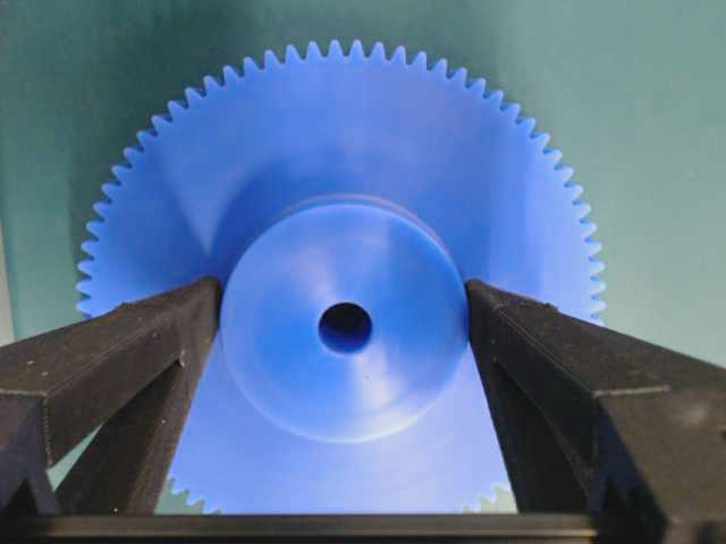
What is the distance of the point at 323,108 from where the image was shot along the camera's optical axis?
149mm

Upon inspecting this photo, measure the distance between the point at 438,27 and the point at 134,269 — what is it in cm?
8.9

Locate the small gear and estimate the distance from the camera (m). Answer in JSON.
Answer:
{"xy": [342, 170], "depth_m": 0.152}

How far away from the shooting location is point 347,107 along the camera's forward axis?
0.491ft

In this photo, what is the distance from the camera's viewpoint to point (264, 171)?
15.2 centimetres

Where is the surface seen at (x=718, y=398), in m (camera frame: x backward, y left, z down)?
(-0.092, -0.047, 0.017)

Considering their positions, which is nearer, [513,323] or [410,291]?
[513,323]

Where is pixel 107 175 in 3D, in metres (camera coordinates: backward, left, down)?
(-0.170, 0.057, -0.022)

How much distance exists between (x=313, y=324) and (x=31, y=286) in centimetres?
7.4

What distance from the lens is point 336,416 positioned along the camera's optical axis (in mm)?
155

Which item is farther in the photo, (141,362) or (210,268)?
(210,268)

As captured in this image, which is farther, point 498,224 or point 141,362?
point 498,224

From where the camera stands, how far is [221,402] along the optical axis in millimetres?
164

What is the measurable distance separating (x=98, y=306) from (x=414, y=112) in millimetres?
79

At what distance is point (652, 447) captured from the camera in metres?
0.088

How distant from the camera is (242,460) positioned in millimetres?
168

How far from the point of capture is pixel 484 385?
14.6 cm

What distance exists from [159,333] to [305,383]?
0.123 ft
